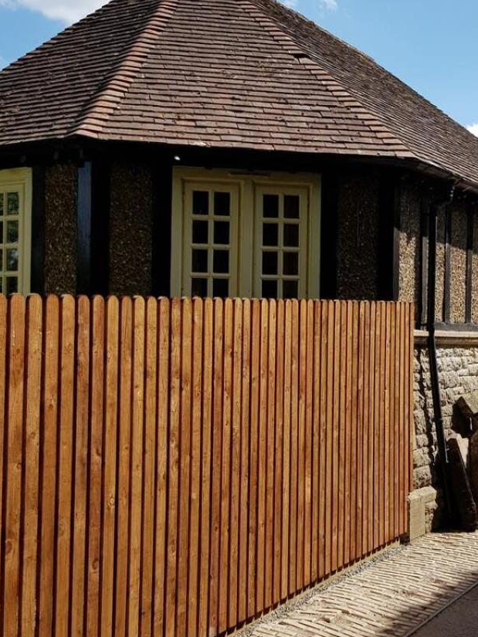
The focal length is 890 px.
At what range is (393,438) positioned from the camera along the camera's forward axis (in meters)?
8.50

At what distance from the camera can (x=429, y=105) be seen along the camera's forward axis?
58.1 ft

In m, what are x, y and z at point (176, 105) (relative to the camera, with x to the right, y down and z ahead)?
(-0.69, -2.34, 9.85)

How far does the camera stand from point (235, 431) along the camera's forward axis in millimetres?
5801

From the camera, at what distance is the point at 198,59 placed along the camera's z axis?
11016 mm

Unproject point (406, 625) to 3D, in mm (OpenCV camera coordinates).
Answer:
(1196, 2194, 6350)

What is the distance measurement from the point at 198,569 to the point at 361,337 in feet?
9.85

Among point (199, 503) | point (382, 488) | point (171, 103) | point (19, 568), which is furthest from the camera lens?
point (171, 103)

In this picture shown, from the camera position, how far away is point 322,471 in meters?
6.99

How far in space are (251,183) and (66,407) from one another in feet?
18.9

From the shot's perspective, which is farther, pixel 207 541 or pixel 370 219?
pixel 370 219

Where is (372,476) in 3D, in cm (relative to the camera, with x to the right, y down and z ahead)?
(120, 142, 803)

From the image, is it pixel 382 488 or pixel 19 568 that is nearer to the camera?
pixel 19 568

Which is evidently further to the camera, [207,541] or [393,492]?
[393,492]

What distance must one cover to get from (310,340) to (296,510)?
128 cm

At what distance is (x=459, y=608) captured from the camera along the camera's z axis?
6810mm

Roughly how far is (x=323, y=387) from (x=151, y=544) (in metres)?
2.42

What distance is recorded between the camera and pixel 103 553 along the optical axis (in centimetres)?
464

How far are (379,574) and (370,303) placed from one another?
236 cm

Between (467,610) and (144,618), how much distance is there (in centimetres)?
293

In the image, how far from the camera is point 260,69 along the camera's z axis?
11117 millimetres

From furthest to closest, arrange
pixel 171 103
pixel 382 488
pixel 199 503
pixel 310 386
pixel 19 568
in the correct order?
pixel 171 103
pixel 382 488
pixel 310 386
pixel 199 503
pixel 19 568

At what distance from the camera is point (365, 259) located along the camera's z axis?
10.0 meters
